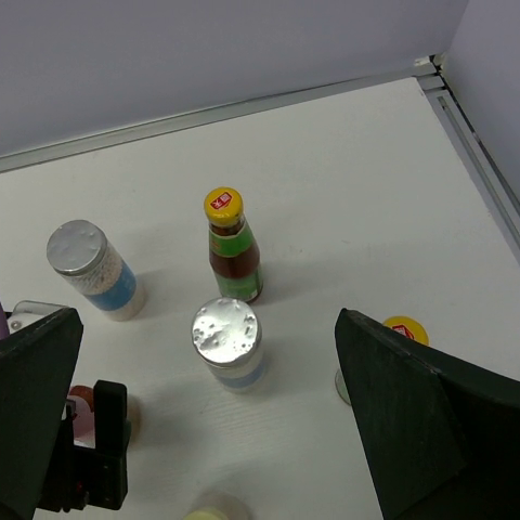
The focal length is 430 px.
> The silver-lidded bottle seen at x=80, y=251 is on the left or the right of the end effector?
left
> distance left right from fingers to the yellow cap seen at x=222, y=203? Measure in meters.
0.013 meters to the right
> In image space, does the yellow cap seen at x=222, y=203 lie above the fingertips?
yes
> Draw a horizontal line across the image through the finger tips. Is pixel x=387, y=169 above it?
yes
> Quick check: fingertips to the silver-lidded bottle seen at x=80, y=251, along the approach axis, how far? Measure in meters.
~0.187 meters
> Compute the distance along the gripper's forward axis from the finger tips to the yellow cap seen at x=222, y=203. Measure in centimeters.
~18.5 centimeters
